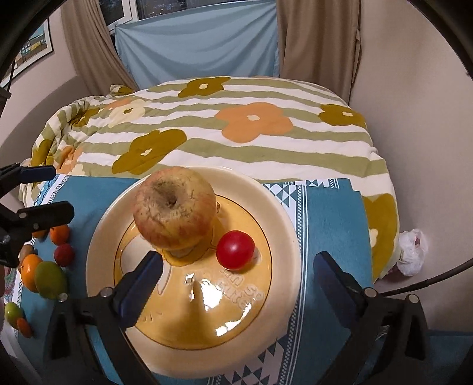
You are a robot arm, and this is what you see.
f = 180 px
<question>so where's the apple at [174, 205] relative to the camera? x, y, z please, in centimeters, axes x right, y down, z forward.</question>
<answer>[-4.5, 0.2, 12.7]</answer>
